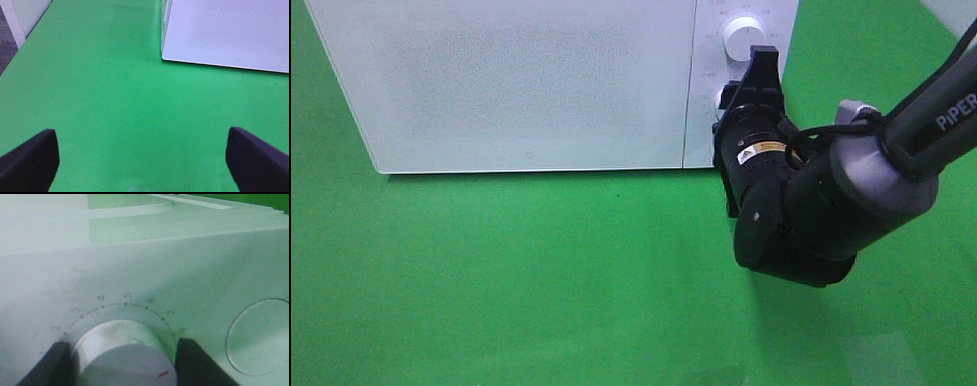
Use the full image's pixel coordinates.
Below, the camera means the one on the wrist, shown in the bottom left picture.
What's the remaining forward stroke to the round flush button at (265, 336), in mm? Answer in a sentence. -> The remaining forward travel before the fingers are even with the round flush button at (265, 336) is 15 millimeters.
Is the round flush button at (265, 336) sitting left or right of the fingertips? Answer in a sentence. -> With the gripper as reference, the round flush button at (265, 336) sits to the right.
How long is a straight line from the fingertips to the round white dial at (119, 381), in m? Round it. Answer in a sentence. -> Measured from the fingertips, the round white dial at (119, 381) is 0.01 meters away.
